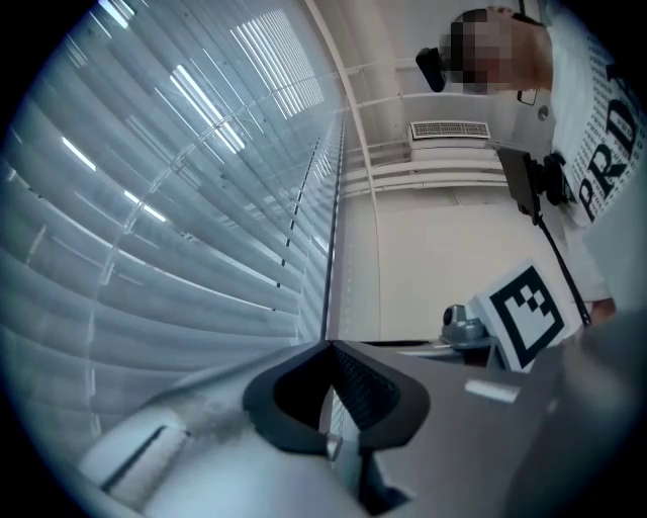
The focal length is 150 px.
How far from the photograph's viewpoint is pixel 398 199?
73.30 inches

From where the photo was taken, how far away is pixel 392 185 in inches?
60.33

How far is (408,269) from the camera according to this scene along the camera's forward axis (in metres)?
1.46

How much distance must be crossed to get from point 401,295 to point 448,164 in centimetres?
156.6

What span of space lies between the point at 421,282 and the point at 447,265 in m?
0.36

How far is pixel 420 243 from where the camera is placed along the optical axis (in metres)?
1.54

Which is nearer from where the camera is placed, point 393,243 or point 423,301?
point 423,301

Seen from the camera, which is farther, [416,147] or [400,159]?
[400,159]

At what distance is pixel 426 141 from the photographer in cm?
123.9

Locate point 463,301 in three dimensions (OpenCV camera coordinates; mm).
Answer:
(1330, 405, 1155)

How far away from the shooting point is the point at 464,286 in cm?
120.3

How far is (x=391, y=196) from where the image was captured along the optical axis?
1.91 metres

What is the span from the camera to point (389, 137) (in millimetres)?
1575

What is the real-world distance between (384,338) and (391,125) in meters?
2.44

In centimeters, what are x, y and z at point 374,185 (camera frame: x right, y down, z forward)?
(53.3, -82.3, 154.0)

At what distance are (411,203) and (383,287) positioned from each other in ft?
3.94
